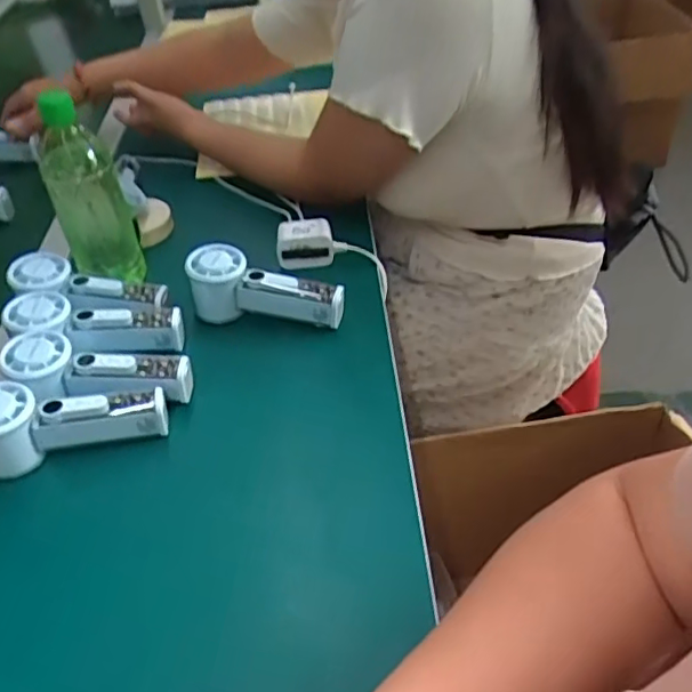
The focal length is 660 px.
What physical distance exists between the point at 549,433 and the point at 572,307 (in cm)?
18.3

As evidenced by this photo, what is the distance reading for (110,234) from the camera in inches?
25.93

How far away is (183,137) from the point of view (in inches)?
36.79

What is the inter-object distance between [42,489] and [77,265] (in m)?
0.246

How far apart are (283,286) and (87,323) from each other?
0.180 metres

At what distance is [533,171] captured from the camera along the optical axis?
770 mm

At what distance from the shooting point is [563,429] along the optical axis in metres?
0.937

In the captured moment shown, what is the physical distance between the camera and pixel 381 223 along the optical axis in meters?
0.843

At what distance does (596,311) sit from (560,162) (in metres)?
0.332

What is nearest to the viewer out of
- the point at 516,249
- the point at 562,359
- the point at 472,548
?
the point at 516,249

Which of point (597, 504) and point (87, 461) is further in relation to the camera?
point (87, 461)

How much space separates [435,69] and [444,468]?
0.639 m

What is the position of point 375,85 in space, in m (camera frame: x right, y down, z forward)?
(0.024, -0.214, 0.544)

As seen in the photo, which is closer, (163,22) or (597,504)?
(597,504)

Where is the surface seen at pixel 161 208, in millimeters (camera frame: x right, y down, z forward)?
(-217, -162, 781)

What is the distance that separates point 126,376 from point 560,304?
1.851 ft

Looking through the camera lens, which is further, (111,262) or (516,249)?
(516,249)

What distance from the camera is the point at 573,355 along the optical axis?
3.211ft

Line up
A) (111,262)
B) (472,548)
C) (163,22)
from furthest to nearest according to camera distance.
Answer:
(163,22) > (472,548) > (111,262)

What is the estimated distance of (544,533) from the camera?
35.5cm

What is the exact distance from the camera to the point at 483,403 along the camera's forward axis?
1009 millimetres

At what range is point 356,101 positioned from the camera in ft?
1.959

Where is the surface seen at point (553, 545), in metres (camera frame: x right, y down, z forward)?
(0.108, 0.104, 0.346)
